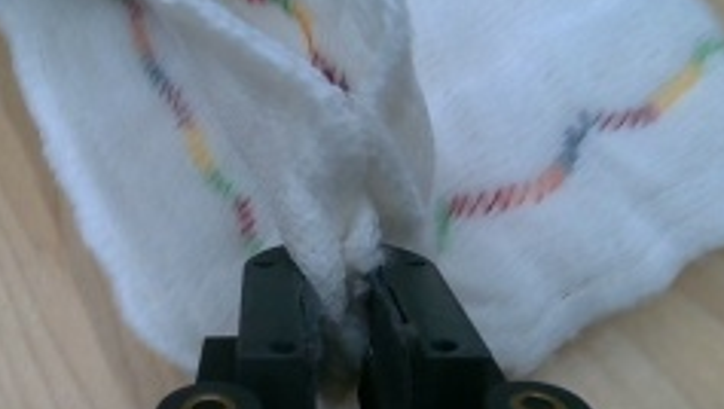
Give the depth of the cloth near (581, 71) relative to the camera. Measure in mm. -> 134 mm
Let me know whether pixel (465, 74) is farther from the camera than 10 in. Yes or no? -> No
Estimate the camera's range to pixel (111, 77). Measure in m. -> 0.142 m
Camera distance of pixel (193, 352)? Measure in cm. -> 10.1 cm
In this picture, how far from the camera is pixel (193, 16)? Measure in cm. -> 9.6 cm
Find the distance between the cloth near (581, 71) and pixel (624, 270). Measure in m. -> 0.039 m
